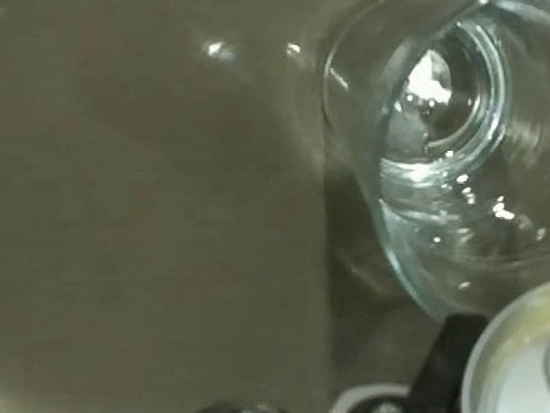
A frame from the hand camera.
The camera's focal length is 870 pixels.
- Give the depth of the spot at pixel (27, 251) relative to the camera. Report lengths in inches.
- 12.6 in
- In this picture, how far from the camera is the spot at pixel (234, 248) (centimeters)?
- 32.4 cm
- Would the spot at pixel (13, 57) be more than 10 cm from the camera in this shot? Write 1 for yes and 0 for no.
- 1
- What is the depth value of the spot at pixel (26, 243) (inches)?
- 12.6 in
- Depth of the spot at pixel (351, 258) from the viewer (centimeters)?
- 32.6 cm
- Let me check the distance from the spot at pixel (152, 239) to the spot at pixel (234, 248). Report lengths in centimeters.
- 2.8 cm
